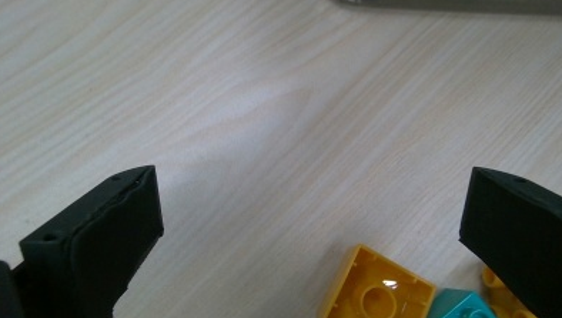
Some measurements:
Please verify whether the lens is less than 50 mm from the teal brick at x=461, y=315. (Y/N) N
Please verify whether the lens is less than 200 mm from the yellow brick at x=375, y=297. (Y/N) Y
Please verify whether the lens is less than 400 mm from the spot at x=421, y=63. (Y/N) Y
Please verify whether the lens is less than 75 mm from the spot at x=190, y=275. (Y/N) N
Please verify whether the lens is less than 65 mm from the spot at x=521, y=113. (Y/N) N
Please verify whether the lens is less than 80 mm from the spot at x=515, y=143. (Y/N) N
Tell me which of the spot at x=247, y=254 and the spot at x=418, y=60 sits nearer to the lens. spot at x=247, y=254
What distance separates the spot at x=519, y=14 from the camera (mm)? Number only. 183
